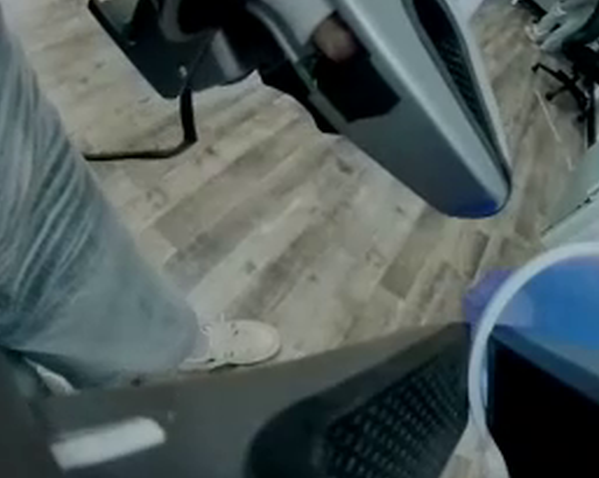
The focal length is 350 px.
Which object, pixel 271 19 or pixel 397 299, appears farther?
pixel 397 299

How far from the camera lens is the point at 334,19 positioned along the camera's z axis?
0.272ft

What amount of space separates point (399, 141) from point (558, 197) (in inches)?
75.99

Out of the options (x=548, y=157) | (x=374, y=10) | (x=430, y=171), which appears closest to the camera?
(x=374, y=10)

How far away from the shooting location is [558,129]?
6.016 feet

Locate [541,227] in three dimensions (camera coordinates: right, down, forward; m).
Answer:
(1.091, -0.009, 1.372)

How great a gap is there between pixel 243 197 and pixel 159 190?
239 millimetres

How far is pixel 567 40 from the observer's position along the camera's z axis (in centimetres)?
179.7

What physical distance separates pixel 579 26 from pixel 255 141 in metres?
2.73

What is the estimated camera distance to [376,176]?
1.29 metres

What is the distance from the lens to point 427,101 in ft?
0.28

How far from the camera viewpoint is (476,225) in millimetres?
1294

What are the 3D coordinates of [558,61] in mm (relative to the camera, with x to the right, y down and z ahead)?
(2284, -1639, 2344)

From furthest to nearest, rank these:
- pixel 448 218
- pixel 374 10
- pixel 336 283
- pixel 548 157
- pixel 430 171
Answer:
pixel 548 157 → pixel 448 218 → pixel 336 283 → pixel 430 171 → pixel 374 10

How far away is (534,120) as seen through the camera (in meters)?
1.81

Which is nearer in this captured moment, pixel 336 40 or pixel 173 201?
pixel 336 40

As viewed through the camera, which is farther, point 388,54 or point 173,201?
point 173,201

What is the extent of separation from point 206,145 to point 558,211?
1529 mm

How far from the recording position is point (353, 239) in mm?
1148

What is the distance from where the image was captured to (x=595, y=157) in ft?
4.48

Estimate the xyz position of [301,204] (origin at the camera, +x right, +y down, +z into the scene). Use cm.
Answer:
(0.5, -10.8, 116.7)

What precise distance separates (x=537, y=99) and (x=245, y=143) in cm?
209.0

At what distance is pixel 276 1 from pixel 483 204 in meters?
0.09
